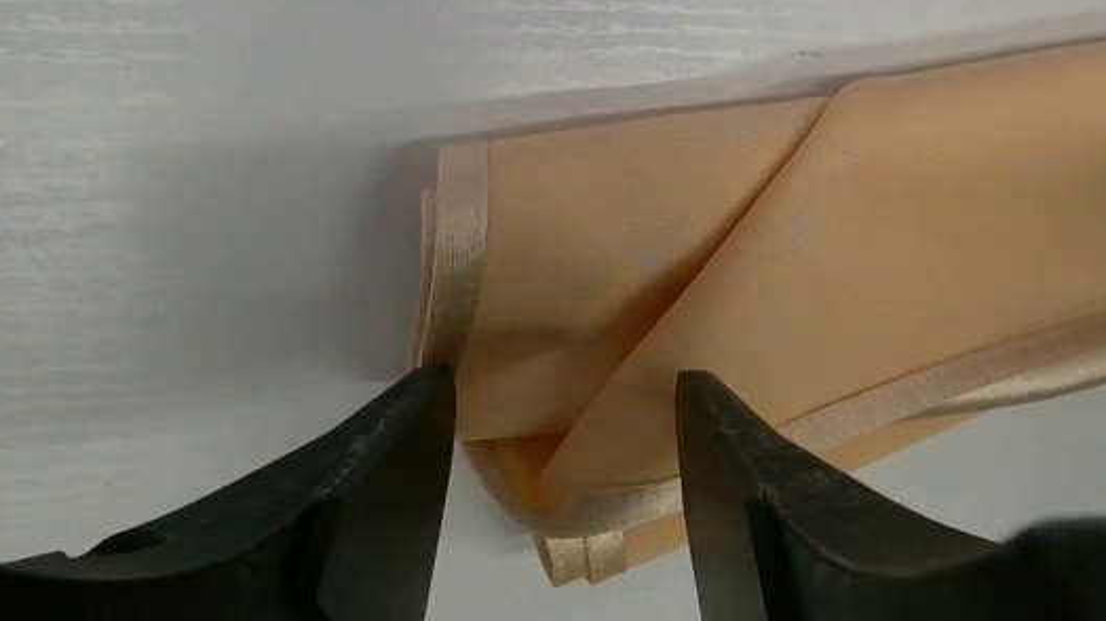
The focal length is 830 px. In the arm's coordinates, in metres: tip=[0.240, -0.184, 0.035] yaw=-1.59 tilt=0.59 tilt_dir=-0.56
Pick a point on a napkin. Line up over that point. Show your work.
Napkin: pixel (822, 262)
Spot straight below the gripper: (562, 384)
Error right in the image ≈ 0.059 m
Error up in the image ≈ 0.013 m
Image right, in the arm's axes = (cos(yaw), sin(yaw)) = (cos(-1.59), sin(-1.59)) = (-0.019, -1.000)
Image up, in the arm's axes = (-sin(yaw), cos(yaw)) = (1.000, -0.019)
Move = error right × image right + error up × image up = 0.059 × (-0.019, -1.000) + 0.013 × (1.000, -0.019) = (0.012, -0.059) m
Goal = tip + move = (0.240, -0.184) + (0.012, -0.059) = (0.252, -0.243) m
Distance to move = √(0.012² + (-0.059)²) = 0.060 m
Lined up already (within 0.02 m)? 0.060 ≥ 0.02, so no
